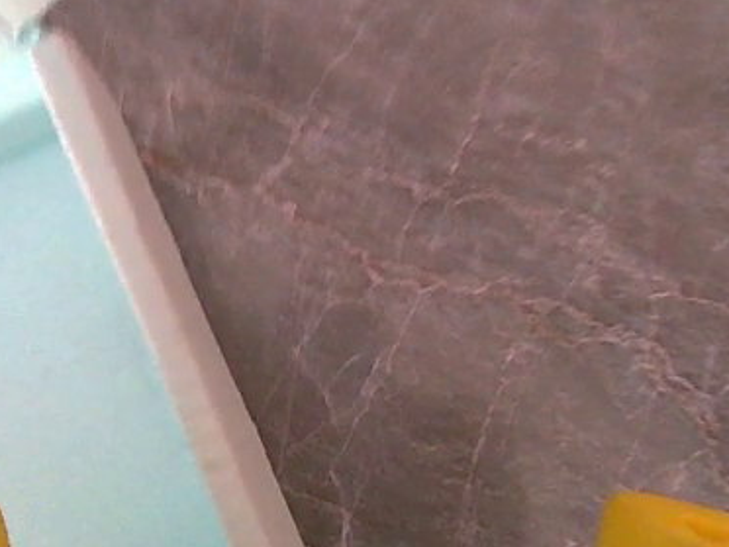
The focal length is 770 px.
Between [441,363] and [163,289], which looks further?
[441,363]

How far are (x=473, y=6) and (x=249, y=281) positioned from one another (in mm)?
75

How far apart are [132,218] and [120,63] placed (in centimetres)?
5.8

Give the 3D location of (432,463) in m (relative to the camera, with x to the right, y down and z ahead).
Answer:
(0.013, 0.038, 0.155)

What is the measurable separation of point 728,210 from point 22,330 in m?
0.147

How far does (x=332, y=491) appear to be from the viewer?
153mm

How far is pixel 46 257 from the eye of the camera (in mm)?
152

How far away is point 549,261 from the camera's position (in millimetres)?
160

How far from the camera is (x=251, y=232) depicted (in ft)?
0.512

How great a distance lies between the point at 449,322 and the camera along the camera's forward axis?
157 mm

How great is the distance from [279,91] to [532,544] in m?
0.104

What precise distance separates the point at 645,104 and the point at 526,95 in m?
0.025

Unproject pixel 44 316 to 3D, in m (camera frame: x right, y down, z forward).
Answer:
(-0.065, 0.009, 0.151)

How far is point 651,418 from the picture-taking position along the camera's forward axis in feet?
0.521

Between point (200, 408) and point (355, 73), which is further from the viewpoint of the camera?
point (355, 73)

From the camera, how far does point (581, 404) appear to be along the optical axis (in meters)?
0.158

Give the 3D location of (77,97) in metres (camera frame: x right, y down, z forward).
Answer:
(-0.045, -0.028, 0.115)

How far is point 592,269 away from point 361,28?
6.9cm

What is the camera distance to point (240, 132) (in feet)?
0.517

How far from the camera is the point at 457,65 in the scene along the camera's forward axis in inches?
6.38
